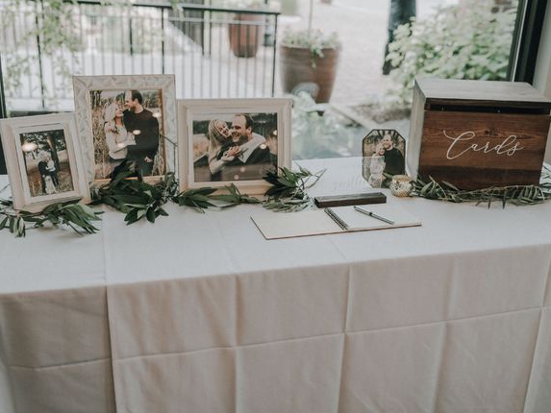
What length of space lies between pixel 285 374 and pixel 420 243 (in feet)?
1.44

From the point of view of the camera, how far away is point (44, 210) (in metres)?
1.53

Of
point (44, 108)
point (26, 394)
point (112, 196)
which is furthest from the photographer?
point (44, 108)

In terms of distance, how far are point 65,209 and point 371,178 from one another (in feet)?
2.79

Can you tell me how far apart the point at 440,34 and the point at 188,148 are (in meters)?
1.28

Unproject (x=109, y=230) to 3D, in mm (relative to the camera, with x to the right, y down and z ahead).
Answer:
(-392, 56, 1501)

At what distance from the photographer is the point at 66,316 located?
1.27 metres

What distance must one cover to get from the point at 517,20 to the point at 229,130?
1.28 meters

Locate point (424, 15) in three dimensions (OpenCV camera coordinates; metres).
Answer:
(0.56, -0.71, 2.40)

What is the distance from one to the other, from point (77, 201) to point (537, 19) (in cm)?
170

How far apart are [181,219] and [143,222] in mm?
92

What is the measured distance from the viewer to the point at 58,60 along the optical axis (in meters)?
2.15

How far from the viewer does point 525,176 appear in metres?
1.84

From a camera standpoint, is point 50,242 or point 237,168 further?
point 237,168

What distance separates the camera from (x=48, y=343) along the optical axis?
1284 mm

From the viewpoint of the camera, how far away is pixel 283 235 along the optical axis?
4.95ft

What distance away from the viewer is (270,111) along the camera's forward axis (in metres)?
1.73

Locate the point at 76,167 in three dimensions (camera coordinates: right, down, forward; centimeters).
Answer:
(-50, -10, 159)

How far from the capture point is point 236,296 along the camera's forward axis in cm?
136

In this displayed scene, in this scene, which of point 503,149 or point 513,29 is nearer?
point 503,149

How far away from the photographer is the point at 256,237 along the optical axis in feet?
4.95

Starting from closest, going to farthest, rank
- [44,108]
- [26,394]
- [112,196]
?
[26,394]
[112,196]
[44,108]

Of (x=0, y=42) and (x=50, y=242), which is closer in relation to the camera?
(x=50, y=242)
